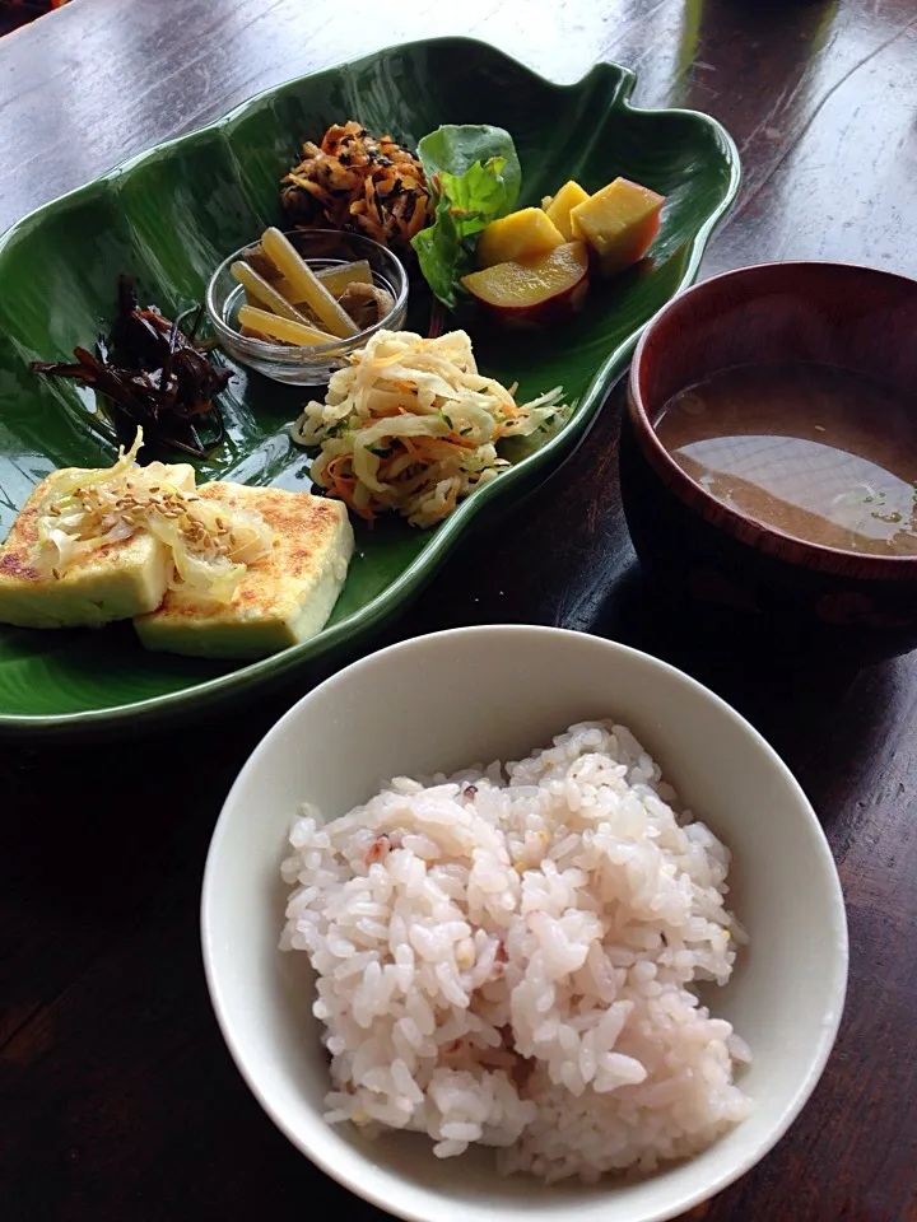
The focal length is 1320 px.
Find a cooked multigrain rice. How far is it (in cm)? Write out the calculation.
Position in the image: (526, 959)
Endpoints: (293, 829), (748, 1100)
Apparent span = √((748 − 293)² + (1100 − 829)²) = 530 px
Real span ≈ 10.3 cm
Depth = focal length × real span ÷ apparent span = 1320 × 10.3 ÷ 530 = 25.7 cm
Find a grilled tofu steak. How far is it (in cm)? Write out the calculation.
Position in the image: (266, 583)
Endpoints: (164, 652), (345, 512)
Apparent span = √((345 − 164)² + (652 − 512)²) = 229 px
Real span ≈ 5.9 cm
Depth = focal length × real span ÷ apparent span = 1320 × 5.9 ÷ 229 = 34.0 cm
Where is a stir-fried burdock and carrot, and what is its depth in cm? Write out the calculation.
Position in the image: (359, 187)
Endpoints: (291, 171), (432, 205)
Apparent span = √((432 − 291)² + (205 − 171)²) = 145 px
Real span ≈ 5.1 cm
Depth = focal length × real span ÷ apparent span = 1320 × 5.1 ÷ 145 = 46.4 cm
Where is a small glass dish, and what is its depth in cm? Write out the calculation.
Position in the image: (316, 354)
Endpoints: (222, 344), (400, 265)
Apparent span = √((400 − 222)² + (344 − 265)²) = 195 px
Real span ≈ 6.4 cm
Depth = focal length × real span ÷ apparent span = 1320 × 6.4 ÷ 195 = 43.3 cm
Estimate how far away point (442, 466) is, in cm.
37.7
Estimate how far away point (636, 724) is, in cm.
29.2
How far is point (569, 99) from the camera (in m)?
0.489
